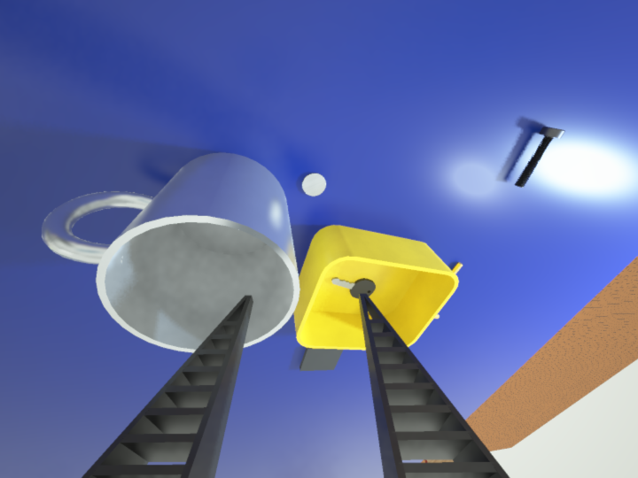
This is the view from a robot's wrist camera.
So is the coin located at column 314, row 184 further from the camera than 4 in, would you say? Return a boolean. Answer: true
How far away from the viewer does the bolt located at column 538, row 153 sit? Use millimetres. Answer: Approximately 210 mm.
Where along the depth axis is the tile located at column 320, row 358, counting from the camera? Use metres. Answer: About 0.32 m from the camera.
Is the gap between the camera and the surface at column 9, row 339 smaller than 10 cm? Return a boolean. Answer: false
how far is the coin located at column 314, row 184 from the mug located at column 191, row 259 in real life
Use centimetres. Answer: Somewhere around 11 cm.
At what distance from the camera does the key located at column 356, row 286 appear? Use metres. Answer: 0.26 m from the camera.
